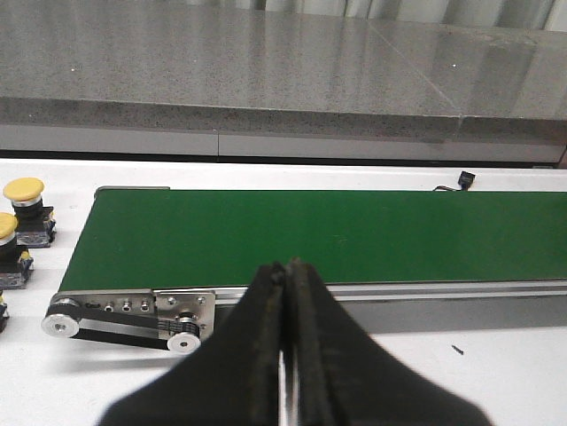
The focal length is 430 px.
[request] Looking at this photo, what's the depth of the spot at (470, 293), in inches? No need to be exact. Use a full sentence.
[reply] The distance between the lens and the spot at (470, 293) is 16 inches.
[request] Let me know the depth of the spot at (431, 245). Report lengths in inches. No need to be exact. Use a full sentence.
[reply] The estimated depth of the spot at (431, 245) from the camera is 18 inches.
[request] I wonder if the spot at (414, 343) is further away from the camera than the spot at (40, 125). Yes or no?
[reply] no
[request] What's the depth to the spot at (222, 100), in inches? No need to be exact. Use a full sentence.
[reply] The distance between the lens and the spot at (222, 100) is 25 inches.
[request] Is the spot at (420, 295) more distant from the camera than 20 inches? Yes or no?
[reply] no
[request] Distance of the spot at (245, 286) from camera < 8 inches? Yes or no?
[reply] no
[request] Quick check: how far is the spot at (414, 343) from the spot at (431, 245), in inches? No need to be exact. Use a full sentence.
[reply] In the real scene, the spot at (414, 343) and the spot at (431, 245) are separated by 4 inches, point to point.
[request] How far is it from the spot at (245, 286) over to the spot at (222, 100), in inches? No need to be exact. Use a full sentence.
[reply] As the crow flies, the spot at (245, 286) to the spot at (222, 100) is 13 inches.
